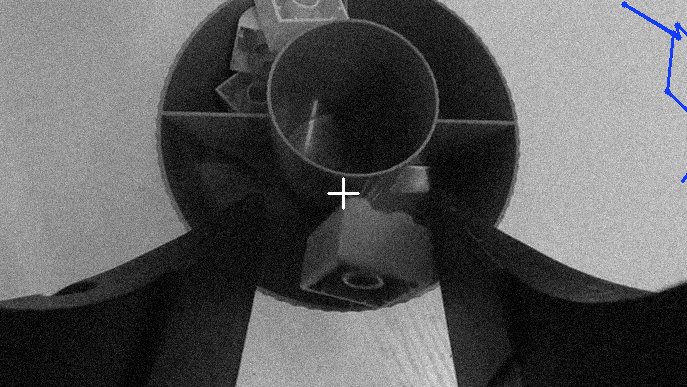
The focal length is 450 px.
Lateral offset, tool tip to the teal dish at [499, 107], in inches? 2.6 inches to the right.
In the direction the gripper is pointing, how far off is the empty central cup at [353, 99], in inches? 3.1 inches.
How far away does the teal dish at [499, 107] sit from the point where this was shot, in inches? 7.9 inches.
